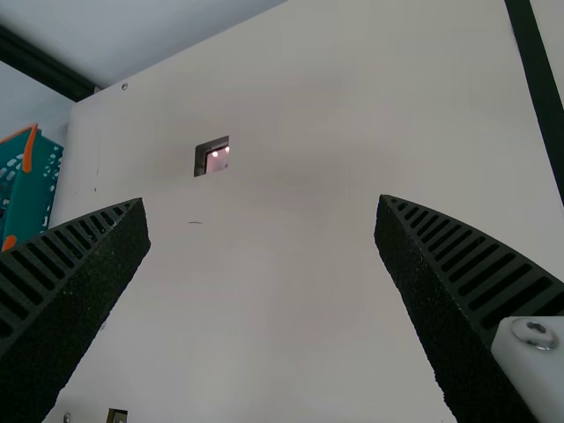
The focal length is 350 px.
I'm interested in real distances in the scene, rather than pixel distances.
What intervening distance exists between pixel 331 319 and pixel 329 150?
0.192 metres

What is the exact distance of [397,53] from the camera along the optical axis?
401mm

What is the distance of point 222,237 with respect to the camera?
1.485 feet

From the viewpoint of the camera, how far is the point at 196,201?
1.611 feet

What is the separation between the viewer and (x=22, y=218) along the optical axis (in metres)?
0.619

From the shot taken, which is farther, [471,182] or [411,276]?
[471,182]

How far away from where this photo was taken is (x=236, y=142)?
48.4cm

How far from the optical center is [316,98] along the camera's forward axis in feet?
1.439

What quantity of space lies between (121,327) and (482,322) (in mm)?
533

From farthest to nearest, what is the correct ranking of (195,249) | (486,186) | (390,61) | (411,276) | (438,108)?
(195,249), (390,61), (438,108), (486,186), (411,276)

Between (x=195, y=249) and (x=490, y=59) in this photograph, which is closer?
(x=490, y=59)

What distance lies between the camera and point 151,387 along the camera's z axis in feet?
1.463

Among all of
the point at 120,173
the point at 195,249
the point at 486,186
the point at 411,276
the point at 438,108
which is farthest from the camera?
the point at 120,173

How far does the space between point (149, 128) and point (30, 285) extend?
0.564m

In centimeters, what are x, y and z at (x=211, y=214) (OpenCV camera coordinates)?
(-9.8, 0.5, 47.2)

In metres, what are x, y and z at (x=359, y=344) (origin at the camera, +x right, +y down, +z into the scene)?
(0.076, 0.132, 0.340)

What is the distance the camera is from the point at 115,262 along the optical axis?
0.098 m

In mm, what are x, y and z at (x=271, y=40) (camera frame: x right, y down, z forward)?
(-16, -249, 502)

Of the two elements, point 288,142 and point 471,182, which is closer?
point 471,182

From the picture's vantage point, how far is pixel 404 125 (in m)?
0.376

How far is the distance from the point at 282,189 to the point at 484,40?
270mm

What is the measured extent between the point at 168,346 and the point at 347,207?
29.3 centimetres

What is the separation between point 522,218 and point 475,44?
7.52 inches
